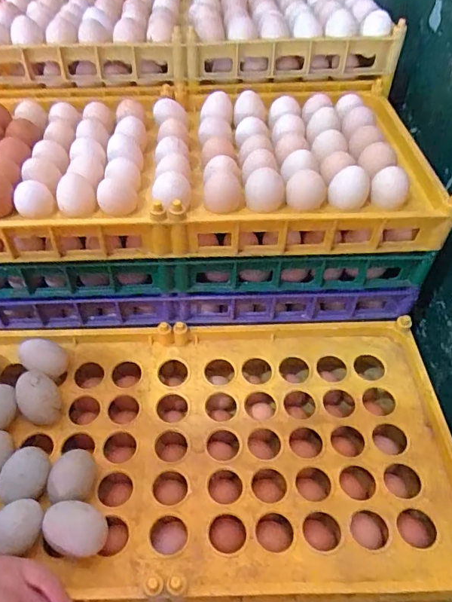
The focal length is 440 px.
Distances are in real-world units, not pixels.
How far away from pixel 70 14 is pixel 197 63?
191 mm

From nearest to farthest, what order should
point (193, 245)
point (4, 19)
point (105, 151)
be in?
point (193, 245)
point (105, 151)
point (4, 19)

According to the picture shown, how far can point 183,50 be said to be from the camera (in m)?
0.60

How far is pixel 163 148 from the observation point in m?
0.54

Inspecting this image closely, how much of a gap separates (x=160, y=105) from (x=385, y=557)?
1.916ft

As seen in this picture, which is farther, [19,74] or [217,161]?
[19,74]

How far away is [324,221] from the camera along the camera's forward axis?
45.8 centimetres

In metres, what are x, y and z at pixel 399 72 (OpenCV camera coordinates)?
(0.257, -0.338, 0.689)

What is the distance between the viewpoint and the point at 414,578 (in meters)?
0.39

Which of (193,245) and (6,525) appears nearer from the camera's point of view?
(6,525)

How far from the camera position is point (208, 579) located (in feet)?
1.27

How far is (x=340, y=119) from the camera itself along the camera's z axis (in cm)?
57.9

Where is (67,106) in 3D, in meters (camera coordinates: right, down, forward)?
(-0.206, -0.251, 0.578)

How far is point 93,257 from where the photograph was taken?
1.556 ft

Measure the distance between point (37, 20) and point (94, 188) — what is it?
316 mm

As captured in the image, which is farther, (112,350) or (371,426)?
(112,350)

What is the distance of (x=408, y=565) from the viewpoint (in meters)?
0.40

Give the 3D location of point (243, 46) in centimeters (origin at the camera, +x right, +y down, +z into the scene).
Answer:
(2.2, -33.0, 59.4)

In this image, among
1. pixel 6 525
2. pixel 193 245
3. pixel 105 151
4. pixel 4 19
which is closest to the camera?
pixel 6 525

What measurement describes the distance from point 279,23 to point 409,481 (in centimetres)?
60.8

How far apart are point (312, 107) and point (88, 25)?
0.32 meters

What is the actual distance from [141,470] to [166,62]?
20.64 inches

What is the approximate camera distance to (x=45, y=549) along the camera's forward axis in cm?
39.4
